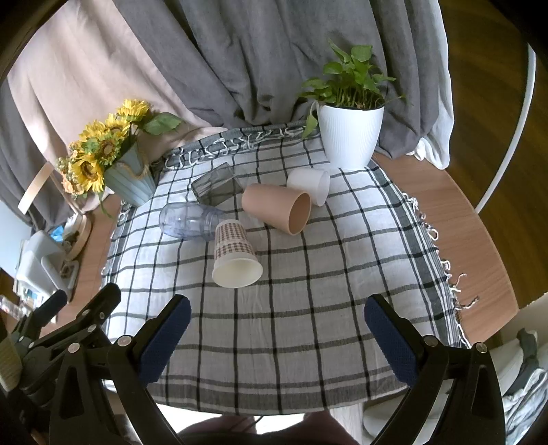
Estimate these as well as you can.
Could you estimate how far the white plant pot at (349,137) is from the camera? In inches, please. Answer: 14.3
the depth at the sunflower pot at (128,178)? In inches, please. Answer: 16.5
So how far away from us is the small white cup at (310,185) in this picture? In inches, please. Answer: 13.6
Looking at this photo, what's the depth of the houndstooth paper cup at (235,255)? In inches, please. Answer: 11.1
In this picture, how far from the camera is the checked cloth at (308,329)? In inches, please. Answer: 10.7
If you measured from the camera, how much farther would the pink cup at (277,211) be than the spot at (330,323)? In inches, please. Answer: 1.9
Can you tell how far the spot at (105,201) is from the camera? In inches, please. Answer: 23.1
